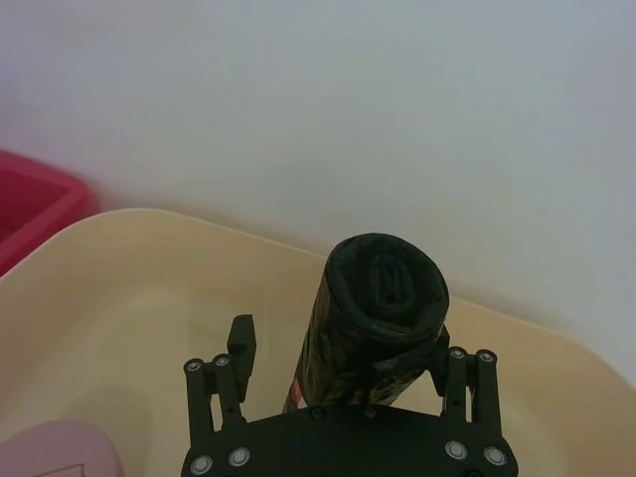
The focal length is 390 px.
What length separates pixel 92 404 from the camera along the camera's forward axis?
0.744 ft

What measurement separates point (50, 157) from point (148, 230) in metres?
0.097

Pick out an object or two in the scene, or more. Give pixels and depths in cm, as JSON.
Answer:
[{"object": "garbage bag", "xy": [373, 309], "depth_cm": 11.1}]

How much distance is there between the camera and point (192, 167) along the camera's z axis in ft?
0.826

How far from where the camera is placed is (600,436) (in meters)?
0.247

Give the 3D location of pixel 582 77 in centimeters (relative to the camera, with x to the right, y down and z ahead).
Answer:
(11.4, -7.0, 16.8)

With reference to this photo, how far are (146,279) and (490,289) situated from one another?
23.5 cm

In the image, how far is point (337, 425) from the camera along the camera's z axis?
106 millimetres

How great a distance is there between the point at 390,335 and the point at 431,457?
1.23 inches

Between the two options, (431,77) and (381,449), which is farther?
(431,77)

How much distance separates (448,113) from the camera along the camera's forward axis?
190 millimetres

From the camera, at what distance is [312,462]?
96 mm

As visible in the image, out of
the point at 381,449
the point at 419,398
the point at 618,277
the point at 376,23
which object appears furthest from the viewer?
the point at 419,398

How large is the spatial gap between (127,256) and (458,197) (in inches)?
8.37

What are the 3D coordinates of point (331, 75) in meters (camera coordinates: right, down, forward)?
(0.006, -0.079, 0.188)

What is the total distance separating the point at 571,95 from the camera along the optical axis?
174 mm

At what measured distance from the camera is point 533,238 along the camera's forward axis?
225 millimetres
